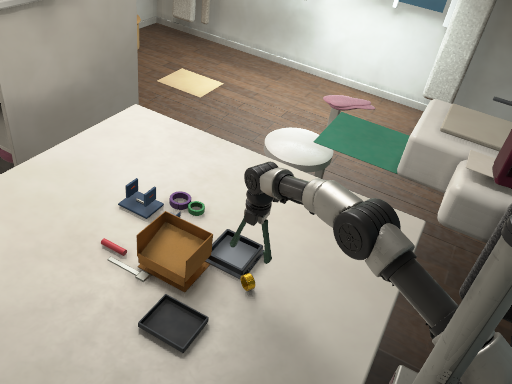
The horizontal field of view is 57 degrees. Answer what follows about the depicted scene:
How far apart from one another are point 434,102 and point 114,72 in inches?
64.41

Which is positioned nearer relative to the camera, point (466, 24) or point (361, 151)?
point (361, 151)

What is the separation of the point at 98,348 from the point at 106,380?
0.317ft

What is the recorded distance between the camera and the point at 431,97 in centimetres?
423.5

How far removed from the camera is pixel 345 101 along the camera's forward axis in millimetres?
2562

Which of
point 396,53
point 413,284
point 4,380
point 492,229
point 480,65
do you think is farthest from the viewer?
point 396,53

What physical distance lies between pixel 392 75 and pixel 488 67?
0.839 meters

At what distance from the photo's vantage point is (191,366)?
1215 mm

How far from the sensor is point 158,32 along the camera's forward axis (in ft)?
17.351

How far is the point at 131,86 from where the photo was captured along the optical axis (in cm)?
265.6

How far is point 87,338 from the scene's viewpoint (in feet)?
4.069

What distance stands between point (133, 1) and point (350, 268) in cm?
176.5

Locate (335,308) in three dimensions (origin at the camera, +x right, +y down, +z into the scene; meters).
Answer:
(0.243, 0.357, 1.432)

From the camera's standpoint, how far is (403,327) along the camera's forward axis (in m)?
2.406

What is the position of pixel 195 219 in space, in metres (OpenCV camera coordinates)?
(-0.216, 0.098, 1.672)

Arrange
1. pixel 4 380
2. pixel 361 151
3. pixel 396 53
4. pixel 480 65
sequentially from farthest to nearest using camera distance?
pixel 396 53 > pixel 480 65 > pixel 361 151 > pixel 4 380

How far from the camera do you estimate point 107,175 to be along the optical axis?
5.929 ft

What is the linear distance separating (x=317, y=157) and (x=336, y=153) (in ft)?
3.807

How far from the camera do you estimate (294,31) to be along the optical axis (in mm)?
4802

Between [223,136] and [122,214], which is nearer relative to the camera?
[122,214]

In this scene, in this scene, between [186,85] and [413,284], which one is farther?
[186,85]

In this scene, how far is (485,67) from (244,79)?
85.99 inches

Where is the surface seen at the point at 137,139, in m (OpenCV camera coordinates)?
(-0.516, -0.229, 2.037)
